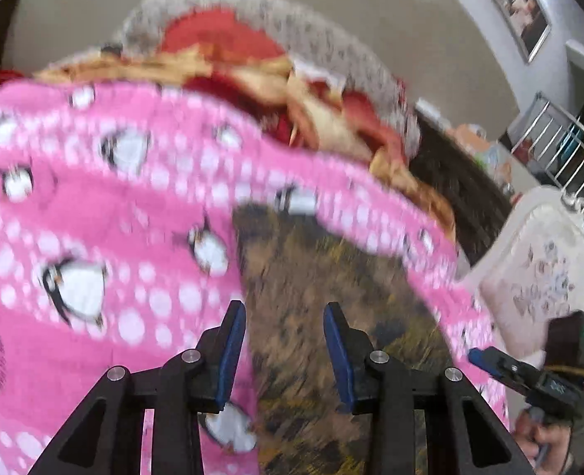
What distance separates the spot at pixel (x=442, y=221) from the spot at pixel (x=182, y=370)? Give it in meters. Roughly is fine. Tell me briefly.
Around 0.69 meters.
Distance of the spot at pixel (x=470, y=142) relative to the spot at pixel (x=256, y=144)? Give it in meters. Roughly is fine. Tell me briefly.
I get 1.66 meters.
Depth estimate for the spot at pixel (x=470, y=142), please. Give it in meters. Roughly is fine. Tell me briefly.
It's roughly 1.29 meters from the lens.
What is the depth value of the spot at pixel (x=452, y=180)? Give it in meters. Roughly is fine. Tell me briefly.
It's 1.09 meters away.
How far away from the viewer does the spot at pixel (x=287, y=241) sit? Give it in meters. Roughly is fine. Tell me briefly.
0.23 meters.
Do you think the spot at pixel (x=236, y=432) or the spot at pixel (x=256, y=144) is closer to the camera? Tell me briefly.
Closer: the spot at pixel (x=236, y=432)
Of the spot at pixel (x=442, y=221) and the spot at pixel (x=182, y=370), which has the smaller depth? Tell me briefly.
Closer: the spot at pixel (x=182, y=370)
How far apart, point to point, are the spot at pixel (x=236, y=432) and the spot at pixel (x=287, y=241)? Give it in meters. Roughly is fine. Tell me briefly.
Approximately 0.16 meters.
